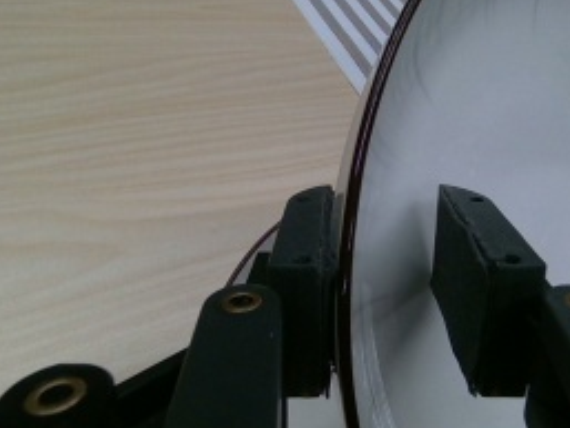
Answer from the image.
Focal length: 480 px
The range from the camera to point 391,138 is 9 centimetres.
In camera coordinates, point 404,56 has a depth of 9 centimetres.
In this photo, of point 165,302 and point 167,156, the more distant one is point 167,156.
